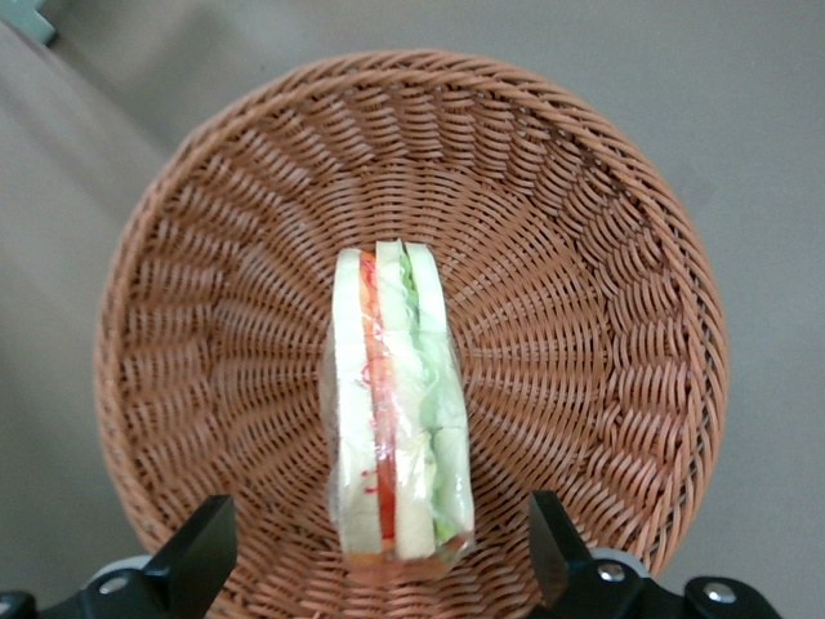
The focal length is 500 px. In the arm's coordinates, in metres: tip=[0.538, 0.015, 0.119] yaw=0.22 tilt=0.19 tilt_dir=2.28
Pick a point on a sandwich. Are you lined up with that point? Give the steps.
Sandwich: pixel (393, 413)
Spot straight below the gripper: (383, 469)
Offset right in the image ≈ 0.002 m
Offset up in the image ≈ 0.016 m
Image right, in the arm's axes = (cos(yaw), sin(yaw)) = (cos(0.22), sin(0.22)) = (0.976, 0.218)
Image up, in the arm's axes = (-sin(yaw), cos(yaw)) = (-0.218, 0.976)
Move = offset right × image right + offset up × image up = 0.002 × (0.976, 0.218) + 0.016 × (-0.218, 0.976) = (-0.002, 0.016) m
Target = tip + move = (0.538, 0.015) + (-0.002, 0.016) = (0.536, 0.031) m
Distance to move = √((-0.002)² + 0.016²) = 0.016 m
Lined up (within 0.02 m)? 0.016 < 0.02, so yes
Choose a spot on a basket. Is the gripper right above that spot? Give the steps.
Basket: pixel (606, 258)
Spot straight below the gripper: (383, 469)
Offset right in the image ≈ 0.102 m
Offset up in the image ≈ 0.080 m
Image right, in the arm's axes = (cos(yaw), sin(yaw)) = (cos(0.22), sin(0.22)) = (0.976, 0.218)
Image up, in the arm's axes = (-sin(yaw), cos(yaw)) = (-0.218, 0.976)
Move = offset right × image right + offset up × image up = 0.102 × (0.976, 0.218) + 0.080 × (-0.218, 0.976) = (0.082, 0.100) m
Target = tip + move = (0.538, 0.015) + (0.082, 0.100) = (0.620, 0.115) m
Distance to move = √(0.082² + 0.100²) = 0.129 m
Lined up (within 0.02 m)? 0.129 ≥ 0.02, so no
